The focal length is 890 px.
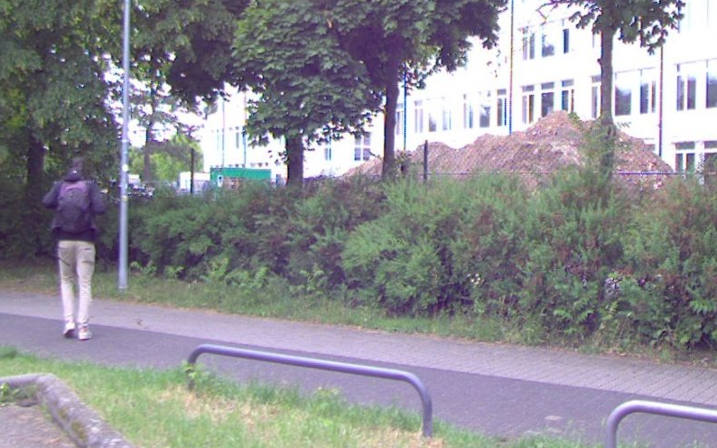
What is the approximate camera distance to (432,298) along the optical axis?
11050 millimetres

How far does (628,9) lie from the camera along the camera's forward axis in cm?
1042

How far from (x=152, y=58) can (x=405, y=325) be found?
472 inches

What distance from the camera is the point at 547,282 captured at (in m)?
9.11

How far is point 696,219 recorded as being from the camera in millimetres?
8967

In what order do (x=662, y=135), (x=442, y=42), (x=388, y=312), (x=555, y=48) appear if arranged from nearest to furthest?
(x=388, y=312) < (x=442, y=42) < (x=662, y=135) < (x=555, y=48)

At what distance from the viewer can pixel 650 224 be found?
851 centimetres

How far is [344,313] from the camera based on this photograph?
1036 cm

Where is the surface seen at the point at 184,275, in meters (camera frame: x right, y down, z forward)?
(-2.58, 0.74, 13.34)

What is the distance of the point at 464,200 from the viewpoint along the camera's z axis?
980 centimetres

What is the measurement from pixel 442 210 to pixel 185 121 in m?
60.2

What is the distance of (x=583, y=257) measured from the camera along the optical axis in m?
9.16

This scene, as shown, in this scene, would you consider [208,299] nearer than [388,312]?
No

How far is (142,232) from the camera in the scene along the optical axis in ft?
47.1

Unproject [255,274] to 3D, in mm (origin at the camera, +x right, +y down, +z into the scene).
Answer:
(-1347, 632, 11714)

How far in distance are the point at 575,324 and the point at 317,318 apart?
2.89 m

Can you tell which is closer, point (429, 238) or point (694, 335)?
point (694, 335)

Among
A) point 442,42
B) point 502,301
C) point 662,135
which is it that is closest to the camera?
point 502,301

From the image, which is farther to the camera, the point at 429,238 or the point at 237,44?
the point at 237,44

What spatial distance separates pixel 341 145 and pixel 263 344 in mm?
66957

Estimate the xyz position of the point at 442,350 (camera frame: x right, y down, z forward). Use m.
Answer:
(0.78, 1.11, 8.13)

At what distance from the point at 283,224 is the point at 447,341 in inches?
175

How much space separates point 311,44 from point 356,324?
12.8 ft
